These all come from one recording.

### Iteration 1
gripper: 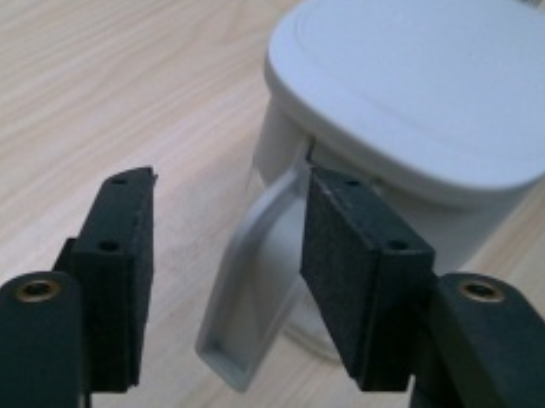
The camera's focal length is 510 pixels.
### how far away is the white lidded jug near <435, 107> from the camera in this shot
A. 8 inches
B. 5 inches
B

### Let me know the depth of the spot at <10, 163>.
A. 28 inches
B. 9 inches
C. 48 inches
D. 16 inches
B

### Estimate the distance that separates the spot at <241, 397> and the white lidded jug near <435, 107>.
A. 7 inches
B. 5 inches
B


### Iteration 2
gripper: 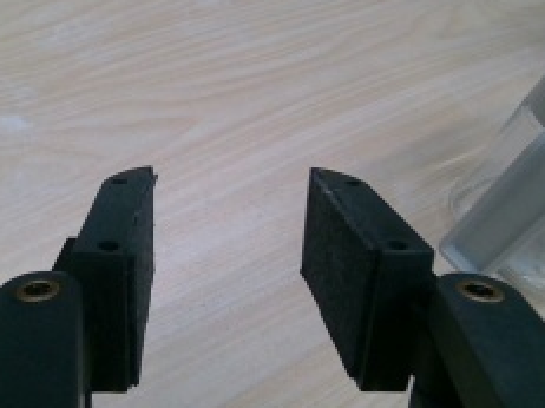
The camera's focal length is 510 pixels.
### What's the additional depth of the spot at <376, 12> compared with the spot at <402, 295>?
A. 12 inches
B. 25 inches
A

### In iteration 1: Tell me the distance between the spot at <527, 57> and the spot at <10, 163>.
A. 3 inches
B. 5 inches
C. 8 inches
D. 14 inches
C

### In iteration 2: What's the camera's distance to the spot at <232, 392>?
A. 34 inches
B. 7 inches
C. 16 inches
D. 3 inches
B

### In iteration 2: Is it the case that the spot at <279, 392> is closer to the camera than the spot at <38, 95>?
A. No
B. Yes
B

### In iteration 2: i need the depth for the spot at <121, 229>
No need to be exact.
3 inches

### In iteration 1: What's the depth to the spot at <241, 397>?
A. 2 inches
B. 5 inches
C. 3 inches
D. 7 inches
D

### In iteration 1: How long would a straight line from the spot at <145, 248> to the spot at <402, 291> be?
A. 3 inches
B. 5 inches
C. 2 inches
C

